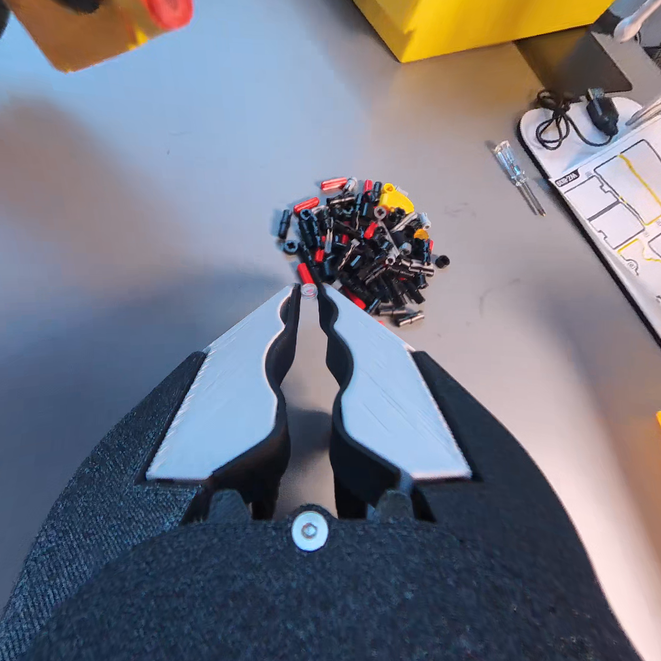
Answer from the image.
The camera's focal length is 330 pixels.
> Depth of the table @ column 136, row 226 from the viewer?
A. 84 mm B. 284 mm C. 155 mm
C. 155 mm
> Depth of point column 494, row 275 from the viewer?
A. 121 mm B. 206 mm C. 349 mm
B. 206 mm
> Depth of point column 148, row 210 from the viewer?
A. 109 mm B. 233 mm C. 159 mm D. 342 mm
C. 159 mm
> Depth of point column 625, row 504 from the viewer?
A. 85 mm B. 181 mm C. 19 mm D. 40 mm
B. 181 mm
